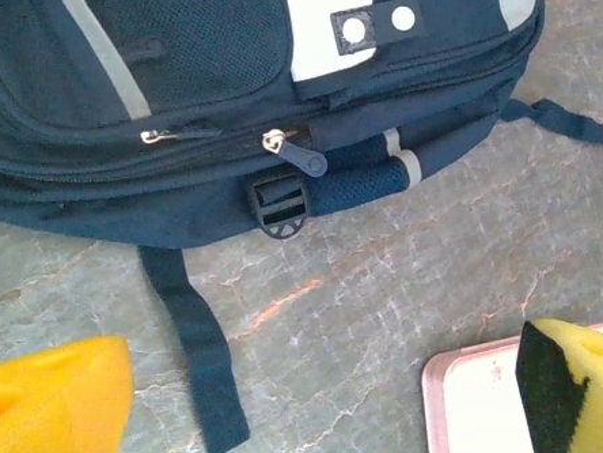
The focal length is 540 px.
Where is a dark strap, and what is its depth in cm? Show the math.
Position in the image: (222, 421)
Opposite edges: (184, 350), (225, 336)
Apparent span = √((225 − 184)² + (350 − 336)²) = 43 px
Real span ≈ 2.3 cm
Depth = focal length × real span ÷ apparent span = 540 × 2.3 ÷ 43 = 28.9 cm
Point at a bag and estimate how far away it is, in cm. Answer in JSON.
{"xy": [174, 37], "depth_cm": 25.9}
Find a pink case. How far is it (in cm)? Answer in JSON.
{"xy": [476, 418], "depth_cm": 35.7}
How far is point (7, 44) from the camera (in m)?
0.211
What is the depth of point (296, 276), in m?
0.340
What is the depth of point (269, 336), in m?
0.323
